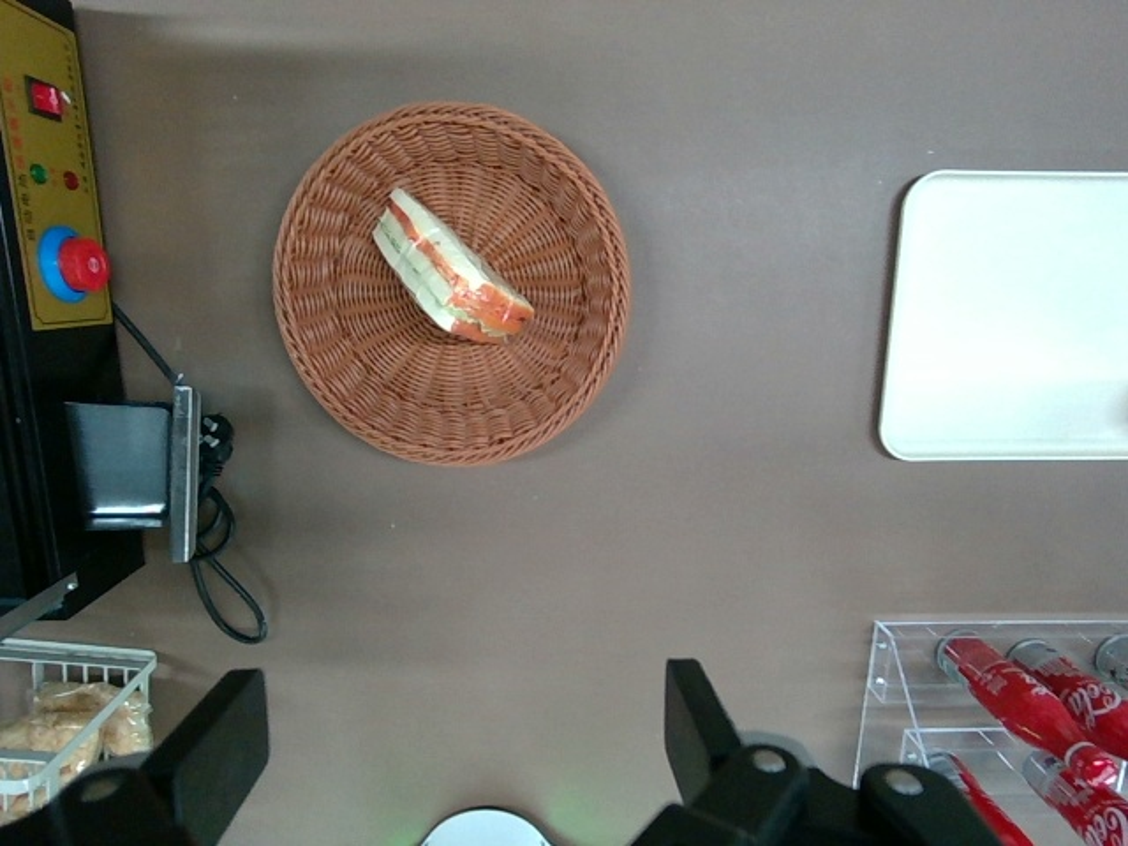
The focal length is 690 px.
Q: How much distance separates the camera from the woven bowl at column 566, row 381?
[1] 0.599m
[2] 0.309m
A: 1
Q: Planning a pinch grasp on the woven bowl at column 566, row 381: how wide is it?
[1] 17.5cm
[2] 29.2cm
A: 2
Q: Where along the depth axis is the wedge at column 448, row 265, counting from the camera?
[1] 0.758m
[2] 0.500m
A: 2
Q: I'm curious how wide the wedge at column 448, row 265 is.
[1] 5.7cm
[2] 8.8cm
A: 1
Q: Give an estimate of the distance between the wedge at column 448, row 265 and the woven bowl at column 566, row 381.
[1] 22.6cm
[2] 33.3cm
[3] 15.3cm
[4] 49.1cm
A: 3
